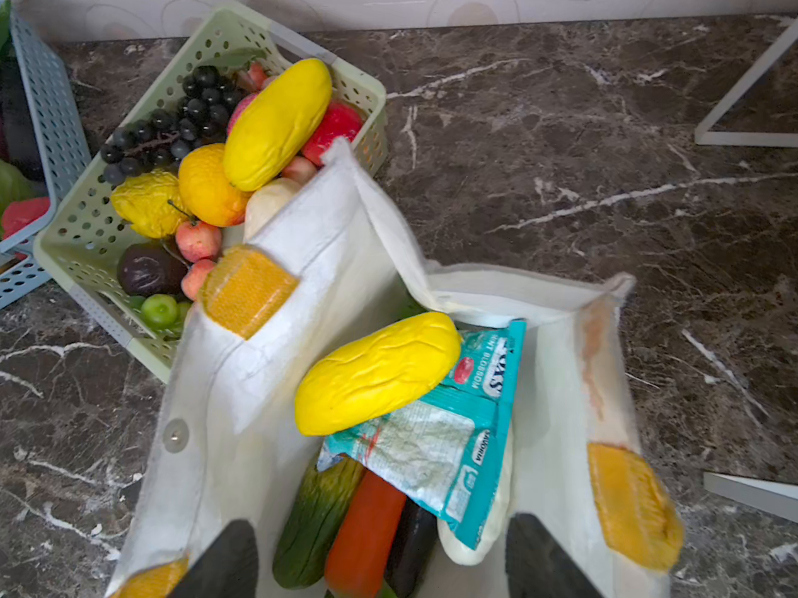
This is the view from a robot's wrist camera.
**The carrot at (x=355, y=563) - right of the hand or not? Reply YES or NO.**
NO.

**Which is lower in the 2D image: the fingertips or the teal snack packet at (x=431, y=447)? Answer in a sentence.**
In the 2D image, the fingertips appear lower than the teal snack packet at (x=431, y=447).

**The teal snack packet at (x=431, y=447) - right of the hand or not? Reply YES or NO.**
YES.

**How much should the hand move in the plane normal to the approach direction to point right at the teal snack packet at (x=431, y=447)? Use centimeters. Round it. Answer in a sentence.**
To line the gripper up with the teal snack packet at (x=431, y=447) in its own frame, it should move 3 cm to the right and 12 cm down.

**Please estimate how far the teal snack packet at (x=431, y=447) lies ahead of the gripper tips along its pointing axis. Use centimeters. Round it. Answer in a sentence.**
For the fingertips to be even with the teal snack packet at (x=431, y=447), the arm must advance 14 cm.

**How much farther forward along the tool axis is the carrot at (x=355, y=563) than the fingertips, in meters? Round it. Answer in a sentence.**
The forward distance from the fingertips along the tool axis to the carrot at (x=355, y=563) is 0.12 m.

